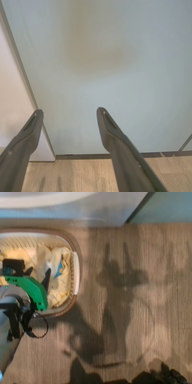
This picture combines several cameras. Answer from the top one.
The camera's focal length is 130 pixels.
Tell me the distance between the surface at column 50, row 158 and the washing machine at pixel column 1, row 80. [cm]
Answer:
34.2
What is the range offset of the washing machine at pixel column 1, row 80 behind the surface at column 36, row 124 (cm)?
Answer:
14.7
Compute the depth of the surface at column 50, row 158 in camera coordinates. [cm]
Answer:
45.1
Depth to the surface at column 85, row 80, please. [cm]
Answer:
25.8
